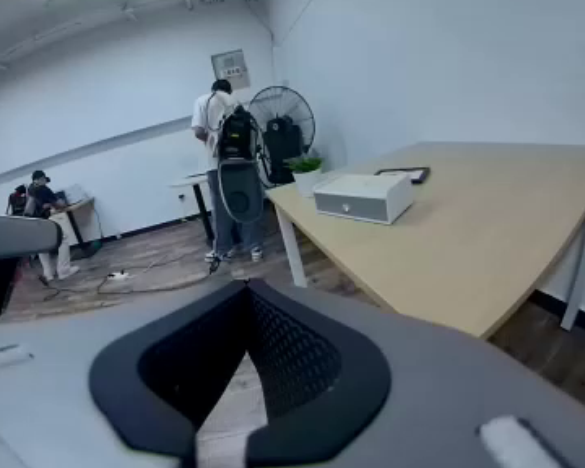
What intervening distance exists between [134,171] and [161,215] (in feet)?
2.34

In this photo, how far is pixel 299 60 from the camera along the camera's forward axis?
87.71 inches

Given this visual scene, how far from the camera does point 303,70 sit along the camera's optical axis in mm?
2261

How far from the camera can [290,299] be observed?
0.321 ft

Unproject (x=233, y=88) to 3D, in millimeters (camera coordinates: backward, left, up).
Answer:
(-2792, 760, 1906)

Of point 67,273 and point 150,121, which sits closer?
point 67,273

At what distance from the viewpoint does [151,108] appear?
2526mm

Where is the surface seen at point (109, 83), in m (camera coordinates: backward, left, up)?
(-2.210, 2.352, 1.823)

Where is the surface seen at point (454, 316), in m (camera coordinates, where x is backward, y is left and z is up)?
(-0.314, -0.214, -0.117)

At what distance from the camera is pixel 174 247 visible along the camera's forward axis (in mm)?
2555

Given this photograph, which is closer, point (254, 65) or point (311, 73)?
point (311, 73)

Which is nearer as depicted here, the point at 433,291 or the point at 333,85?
the point at 433,291

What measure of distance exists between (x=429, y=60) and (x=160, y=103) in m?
3.00

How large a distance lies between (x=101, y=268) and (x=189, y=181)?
1.48 metres

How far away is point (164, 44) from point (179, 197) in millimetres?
2104

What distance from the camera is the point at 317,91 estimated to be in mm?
2182

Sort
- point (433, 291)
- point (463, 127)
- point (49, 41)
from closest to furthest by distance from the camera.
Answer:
point (433, 291) < point (463, 127) < point (49, 41)

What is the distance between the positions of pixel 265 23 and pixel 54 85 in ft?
10.21

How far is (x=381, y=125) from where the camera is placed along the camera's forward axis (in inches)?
63.32

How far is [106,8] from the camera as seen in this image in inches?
62.50

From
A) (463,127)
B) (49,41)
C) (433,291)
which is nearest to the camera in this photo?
(433,291)

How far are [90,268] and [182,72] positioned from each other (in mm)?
2709

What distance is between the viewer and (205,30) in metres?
2.34
